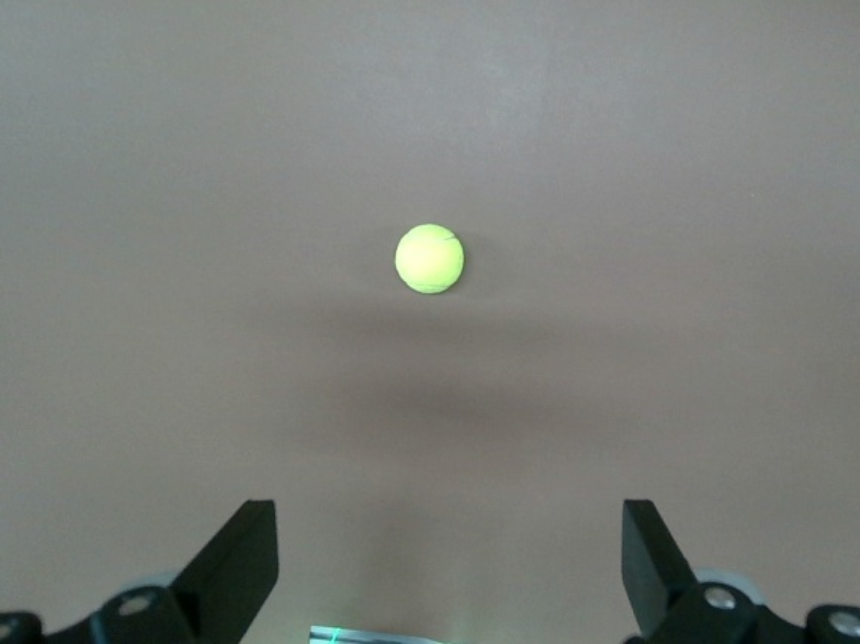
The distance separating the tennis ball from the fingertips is 39.8 cm.
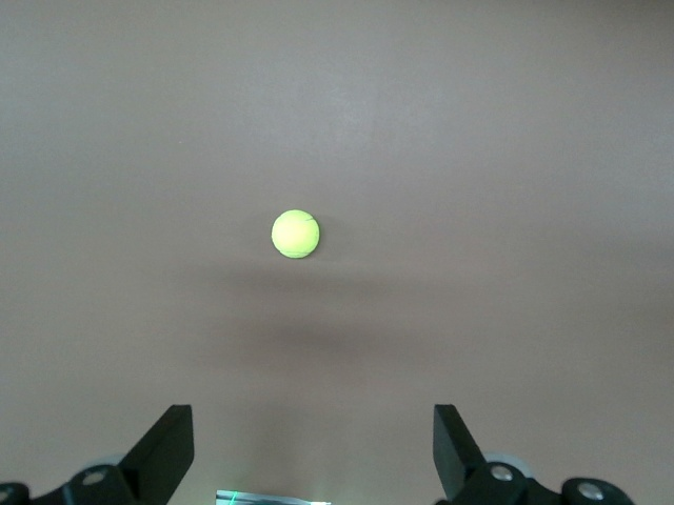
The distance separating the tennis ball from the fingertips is 40.0 cm.
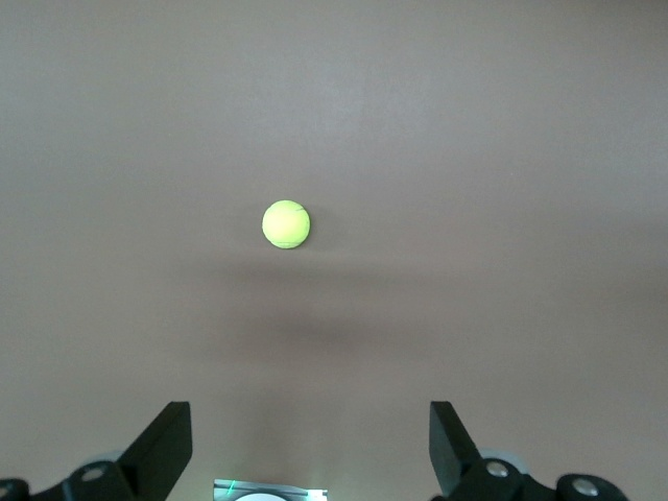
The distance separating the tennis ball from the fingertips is 39.9 cm.
